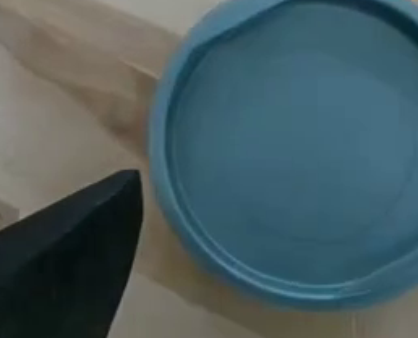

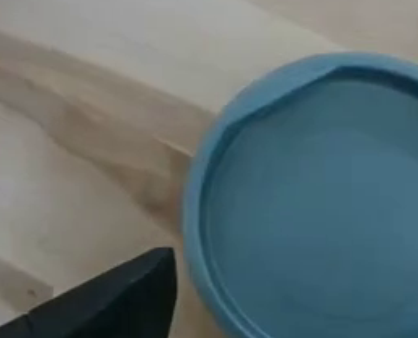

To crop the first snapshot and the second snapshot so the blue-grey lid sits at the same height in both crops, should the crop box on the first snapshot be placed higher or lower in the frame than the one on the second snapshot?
Higher
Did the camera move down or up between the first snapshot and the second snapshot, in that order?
Up
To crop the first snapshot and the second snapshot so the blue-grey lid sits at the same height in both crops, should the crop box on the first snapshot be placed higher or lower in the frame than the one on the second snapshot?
Higher
